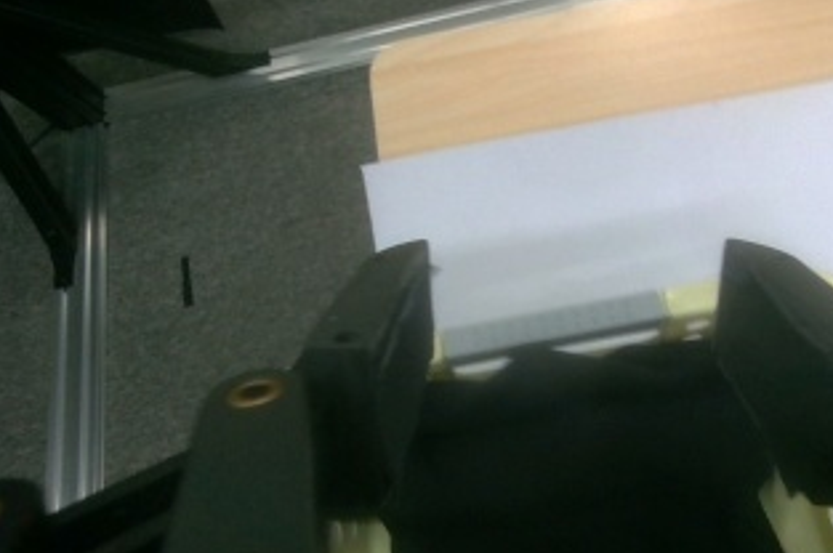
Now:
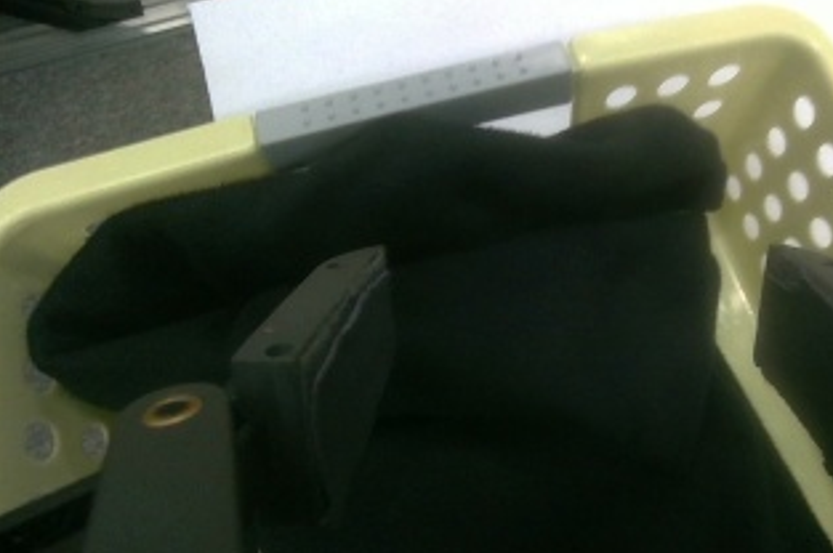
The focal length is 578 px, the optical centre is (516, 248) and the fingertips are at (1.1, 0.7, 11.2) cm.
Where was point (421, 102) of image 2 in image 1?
[556, 334]
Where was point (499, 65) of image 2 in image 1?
[611, 308]
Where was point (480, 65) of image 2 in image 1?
[598, 307]
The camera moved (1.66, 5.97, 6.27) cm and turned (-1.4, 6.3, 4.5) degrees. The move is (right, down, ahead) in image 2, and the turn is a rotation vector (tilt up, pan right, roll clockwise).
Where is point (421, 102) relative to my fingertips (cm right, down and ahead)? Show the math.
Match in image 1: (556, 334)
Lens distortion: small
With the camera's turn undone = (556, 334) rotated by (1.4, -6.3, -4.5) degrees = (498, 319)
Parallax in y = 319 − 102 = 217 px
Pixels from centre = 319 − 248 = 71 px
Depth = (focal length × move down − pixels from centre × move ahead) ÷ parallax = (578 × 5.97 − 71 × 6.27) ÷ 217 = (3450.66 − 445.17) ÷ 217 = 3005.49 ÷ 217 = 13.9 cm
Right of the camera = (x − centre x) × depth ÷ focal length = (421 − 516) × 13.9 ÷ 578 = -2.3 cm
Down from the camera = (y − centre y) × depth ÷ focal length = (102 − 248) × 13.9 ÷ 578 = -3.5 cm
From the fingertips = (right, down, depth) − fingertips = (-2.3, -3.5, 13.9) − (1.1, 0.7, 11.2) = (-3.4, -4.2, 2.7) cm
Between the fingers? no
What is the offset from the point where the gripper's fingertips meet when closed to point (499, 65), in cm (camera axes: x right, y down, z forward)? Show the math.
Match in image 1: (611, 308)
Lens distortion: small
With the camera's turn undone = (611, 308) rotated by (1.4, -6.3, -4.5) degrees = (550, 288)
Parallax in y = 288 − 65 = 223 px
Pixels from centre = 288 − 248 = 40 px
Depth = (focal length × move down − pixels from centre × move ahead) ÷ parallax = (578 × 5.97 − 40 × 6.27) ÷ 223 = (3450.66 − 250.8) ÷ 223 = 3199.86 ÷ 223 = 14.3 cm
Right of the camera = (x − centre x) × depth ÷ focal length = (499 − 516) × 14.3 ÷ 578 = -0.4 cm
Down from the camera = (y − centre y) × depth ÷ focal length = (65 − 248) × 14.3 ÷ 578 = -4.5 cm
From the fingertips = (right, down, depth) − fingertips = (-0.4, -4.5, 14.3) − (1.1, 0.7, 11.2) = (-1.5, -5.2, 3.1) cm
Between the fingers? no
